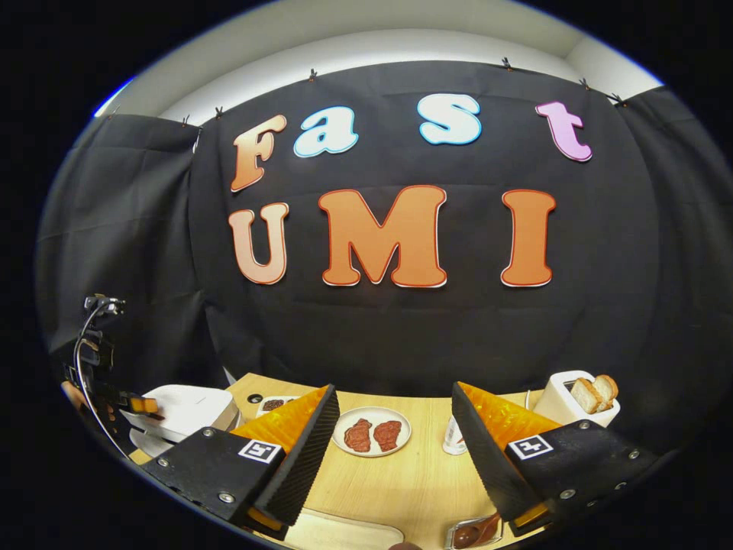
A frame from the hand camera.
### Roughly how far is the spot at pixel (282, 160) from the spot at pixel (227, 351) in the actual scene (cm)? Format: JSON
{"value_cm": 97.5}

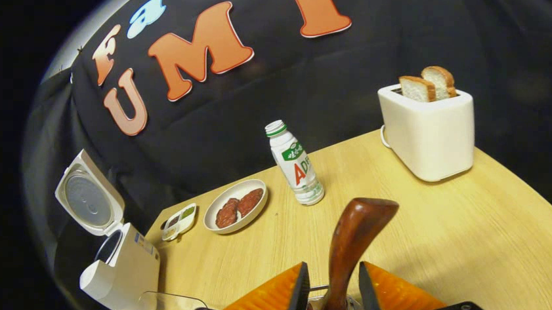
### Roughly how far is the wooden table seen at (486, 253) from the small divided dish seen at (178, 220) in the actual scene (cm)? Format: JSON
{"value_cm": 82.3}

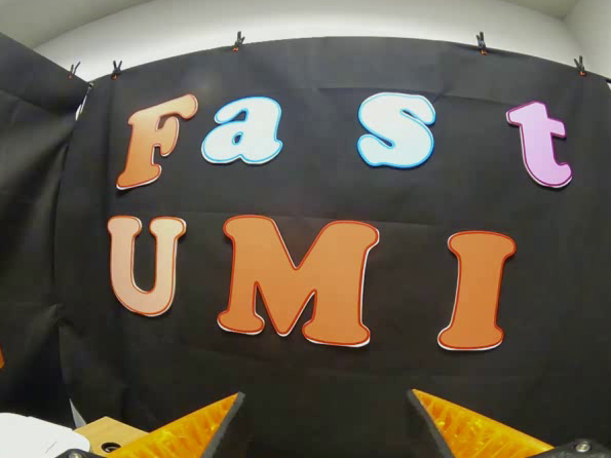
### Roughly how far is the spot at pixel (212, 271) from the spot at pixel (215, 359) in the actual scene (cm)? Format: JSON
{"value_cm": 25.8}

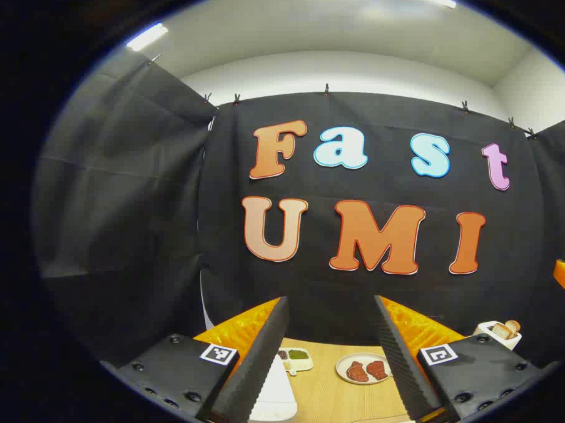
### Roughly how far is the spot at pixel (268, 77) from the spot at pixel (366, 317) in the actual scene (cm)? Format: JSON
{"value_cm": 163.9}

